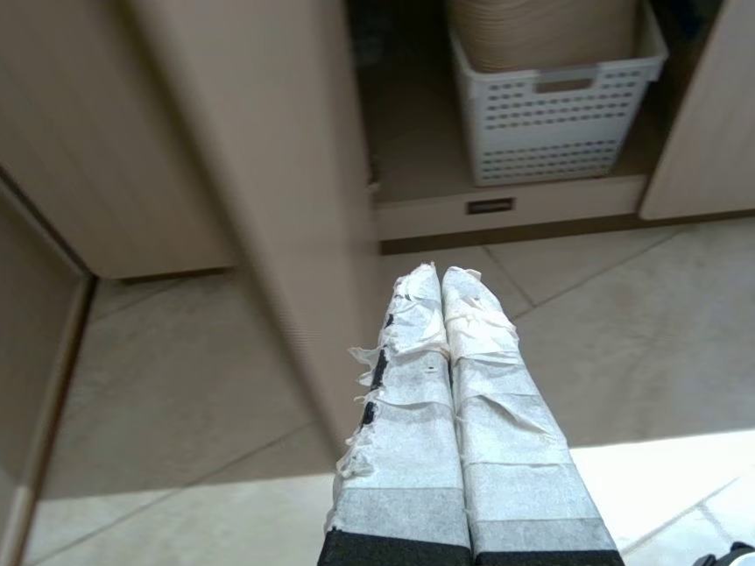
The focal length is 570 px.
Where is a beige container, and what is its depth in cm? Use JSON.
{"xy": [518, 33], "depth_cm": 68.8}
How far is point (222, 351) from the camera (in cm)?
84.8
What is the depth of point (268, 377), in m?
0.82
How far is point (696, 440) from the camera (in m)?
0.72
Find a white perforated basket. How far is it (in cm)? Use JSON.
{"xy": [549, 116], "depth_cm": 77.0}
